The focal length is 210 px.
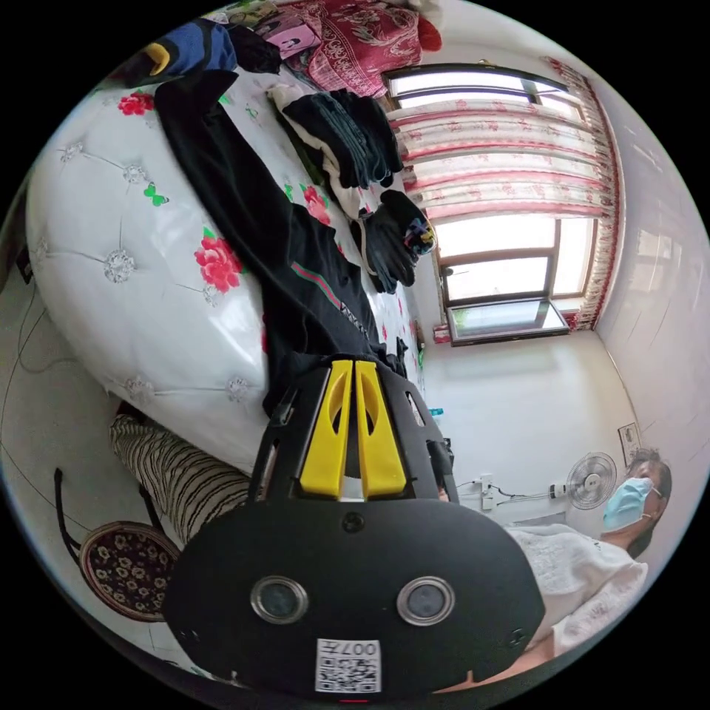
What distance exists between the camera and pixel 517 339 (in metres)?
1.97

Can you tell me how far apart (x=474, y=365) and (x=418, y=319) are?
83.0 centimetres

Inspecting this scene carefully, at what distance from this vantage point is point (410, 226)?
0.71 m

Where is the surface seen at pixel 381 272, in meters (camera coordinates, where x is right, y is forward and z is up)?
(0.105, 0.845, 0.383)

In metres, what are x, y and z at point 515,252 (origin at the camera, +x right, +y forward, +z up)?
(1.790, 1.753, 1.232)

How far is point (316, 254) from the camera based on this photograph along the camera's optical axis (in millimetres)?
407

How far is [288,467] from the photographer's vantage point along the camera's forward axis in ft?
0.21

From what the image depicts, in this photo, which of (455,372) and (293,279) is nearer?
(293,279)

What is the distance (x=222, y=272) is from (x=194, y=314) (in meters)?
0.07

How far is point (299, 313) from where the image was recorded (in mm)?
318

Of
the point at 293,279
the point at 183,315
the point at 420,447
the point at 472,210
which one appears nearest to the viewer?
the point at 420,447

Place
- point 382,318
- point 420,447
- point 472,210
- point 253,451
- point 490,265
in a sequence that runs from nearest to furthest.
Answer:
point 420,447 < point 253,451 < point 382,318 < point 472,210 < point 490,265

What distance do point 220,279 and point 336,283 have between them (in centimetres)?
33.0

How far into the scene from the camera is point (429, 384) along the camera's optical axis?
2.25 m

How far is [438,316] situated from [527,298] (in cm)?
128.5

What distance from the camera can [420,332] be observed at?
7.885 feet

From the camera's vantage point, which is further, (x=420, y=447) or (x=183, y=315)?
(x=183, y=315)

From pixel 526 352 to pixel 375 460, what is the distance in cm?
270.1

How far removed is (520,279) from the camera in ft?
6.53

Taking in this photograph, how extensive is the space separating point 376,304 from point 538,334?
88.76 inches

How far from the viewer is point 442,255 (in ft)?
6.57

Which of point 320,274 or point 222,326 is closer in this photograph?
point 222,326

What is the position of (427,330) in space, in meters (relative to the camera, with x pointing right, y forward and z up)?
(0.841, 2.393, 0.377)
